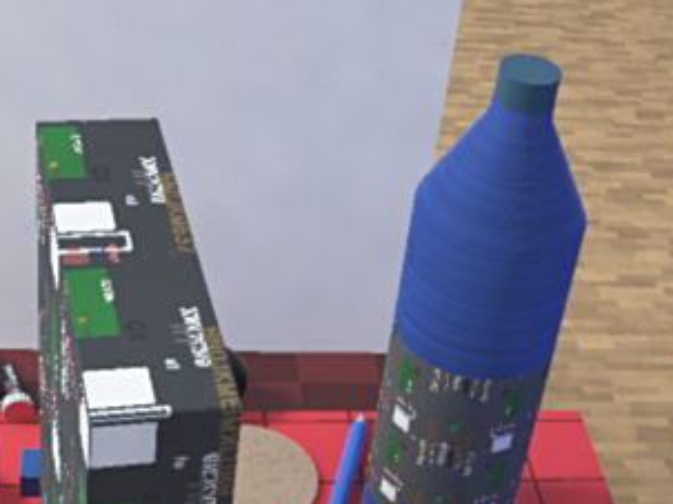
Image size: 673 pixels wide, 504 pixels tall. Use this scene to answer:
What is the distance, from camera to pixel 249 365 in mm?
987

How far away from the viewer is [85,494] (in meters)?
0.515

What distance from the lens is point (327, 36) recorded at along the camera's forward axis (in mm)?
1196

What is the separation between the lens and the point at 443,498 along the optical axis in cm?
80.4

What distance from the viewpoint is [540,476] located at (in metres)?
0.928

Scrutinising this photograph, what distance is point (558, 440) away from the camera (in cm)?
95.7

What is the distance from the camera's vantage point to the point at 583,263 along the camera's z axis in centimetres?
234.0

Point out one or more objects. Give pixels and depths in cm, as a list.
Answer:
- pen (343,489): 88.4 cm

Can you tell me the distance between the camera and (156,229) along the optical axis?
0.581 m
